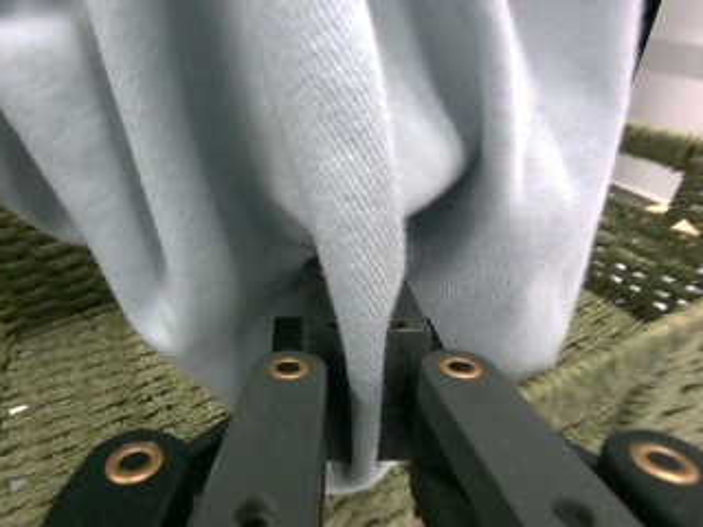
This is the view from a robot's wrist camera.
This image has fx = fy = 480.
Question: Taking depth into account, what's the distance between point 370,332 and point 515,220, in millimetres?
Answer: They're about 53 millimetres apart.

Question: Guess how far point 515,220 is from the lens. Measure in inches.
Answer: Close to 4.4 inches.

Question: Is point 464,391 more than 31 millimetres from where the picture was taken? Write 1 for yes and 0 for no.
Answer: 1

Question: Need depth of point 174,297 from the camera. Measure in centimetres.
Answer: It's 11.6 centimetres away.

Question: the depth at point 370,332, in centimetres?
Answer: Somewhere near 7.5 centimetres.

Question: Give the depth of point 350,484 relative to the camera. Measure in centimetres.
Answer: It's roughly 8.7 centimetres from the lens.

